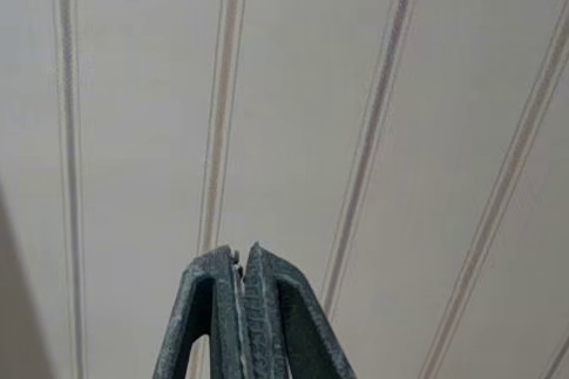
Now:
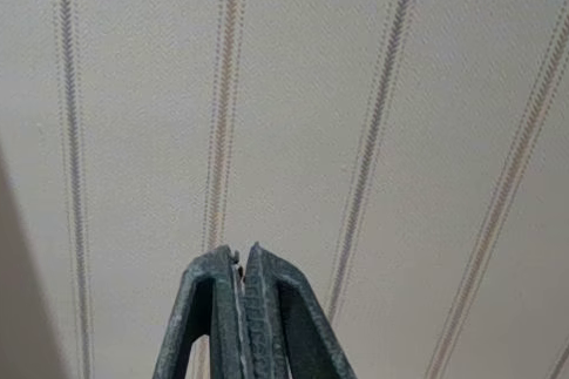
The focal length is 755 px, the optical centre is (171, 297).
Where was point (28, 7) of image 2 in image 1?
[33, 68]
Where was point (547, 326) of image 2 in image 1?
[519, 369]
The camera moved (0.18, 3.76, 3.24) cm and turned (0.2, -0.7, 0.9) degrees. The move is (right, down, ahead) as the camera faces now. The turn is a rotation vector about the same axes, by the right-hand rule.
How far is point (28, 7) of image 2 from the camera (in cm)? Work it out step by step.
Same point in image 1: (33, 68)
Lens distortion: small
Without the rotation = (33, 68) rotated by (-0.2, 0.7, -0.9) degrees = (39, 73)
Disparity in y = 73 - 7 = 66 px
Pixels from centre = 73 - 297 = -224 px
Depth = (focal length × move down - pixels from centre × move ahead) / disparity = (755 × 3.76 - (-224) × 3.24) / 66 = (2838.8 - (-725.76)) / 66 = 3564.56 / 66 = 54.0 cm
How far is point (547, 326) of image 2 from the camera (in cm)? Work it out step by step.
Same point in image 1: (519, 369)
Lens distortion: small
Without the rotation = (519, 369) rotated by (-0.2, 0.7, -0.9) degrees = (531, 366)
Disparity in y = 366 - 326 = 40 px
Pixels from centre = 366 - 297 = 69 px
Depth = (focal length × move down - pixels from centre × move ahead) / disparity = (755 × 3.76 - 69 × 3.24) / 40 = (2838.8 - 223.56) / 40 = 2615.24 / 40 = 65.4 cm
